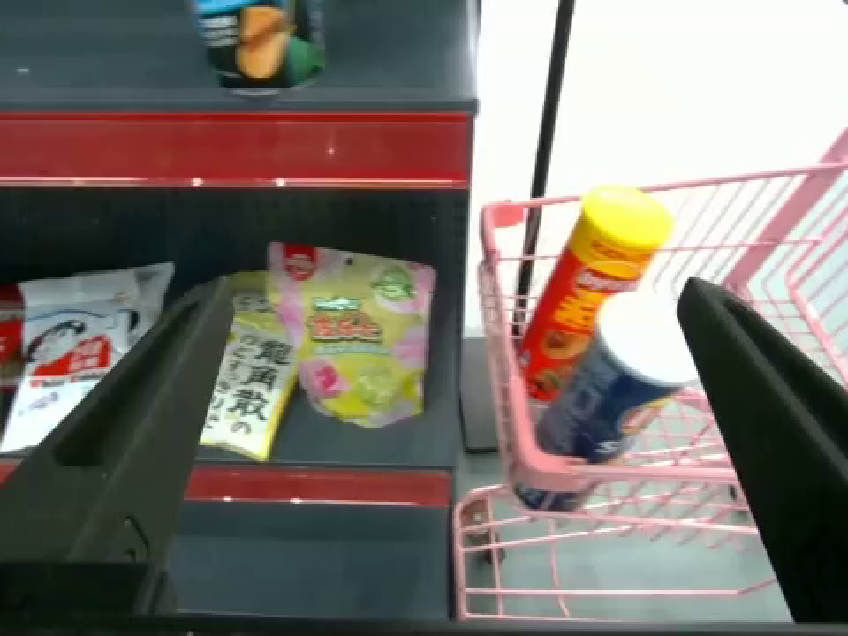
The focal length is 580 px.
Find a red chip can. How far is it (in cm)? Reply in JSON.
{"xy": [583, 290], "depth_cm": 46.2}
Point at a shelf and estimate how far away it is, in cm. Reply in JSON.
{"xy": [163, 145], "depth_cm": 32.8}
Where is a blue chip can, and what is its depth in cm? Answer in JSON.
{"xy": [606, 393], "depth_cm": 35.7}
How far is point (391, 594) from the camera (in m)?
0.929
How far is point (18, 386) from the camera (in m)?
0.689
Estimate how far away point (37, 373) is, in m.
0.675
